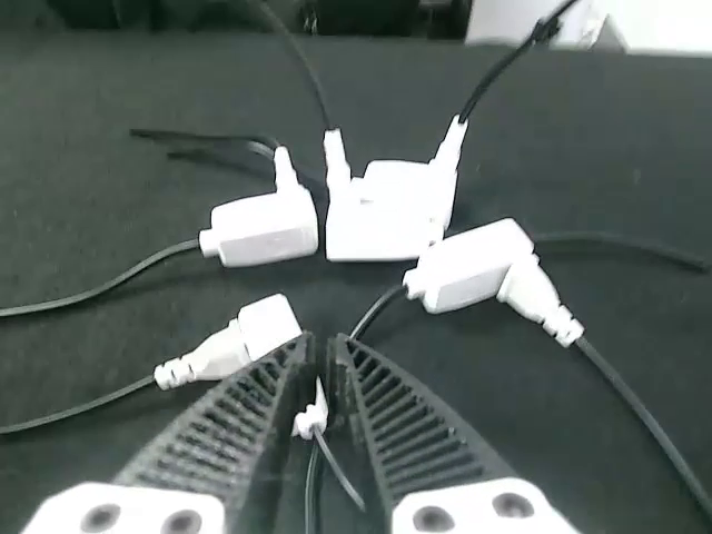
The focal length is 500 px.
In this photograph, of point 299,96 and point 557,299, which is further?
point 299,96

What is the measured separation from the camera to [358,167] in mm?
280

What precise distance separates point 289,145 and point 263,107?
0.041m

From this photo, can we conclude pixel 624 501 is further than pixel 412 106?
No

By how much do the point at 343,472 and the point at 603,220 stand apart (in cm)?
17.3

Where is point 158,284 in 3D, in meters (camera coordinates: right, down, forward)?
(-0.090, 0.012, 0.239)

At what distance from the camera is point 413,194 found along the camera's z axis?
0.773 ft

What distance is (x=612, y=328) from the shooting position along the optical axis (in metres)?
0.213

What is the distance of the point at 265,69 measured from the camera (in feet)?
1.121

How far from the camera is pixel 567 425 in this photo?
190mm

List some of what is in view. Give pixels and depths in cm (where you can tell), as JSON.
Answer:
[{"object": "thin wire", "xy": [339, 472]}, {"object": "white outlet block", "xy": [384, 213], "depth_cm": 23.2}]

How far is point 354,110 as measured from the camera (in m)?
0.311

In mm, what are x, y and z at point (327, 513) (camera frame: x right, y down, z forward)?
(-7, 88, 176)

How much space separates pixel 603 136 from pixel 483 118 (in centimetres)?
6.7

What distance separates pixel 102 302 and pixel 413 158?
0.572ft

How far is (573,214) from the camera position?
25.3cm

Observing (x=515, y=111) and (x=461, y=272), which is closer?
(x=461, y=272)

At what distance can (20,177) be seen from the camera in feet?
0.942
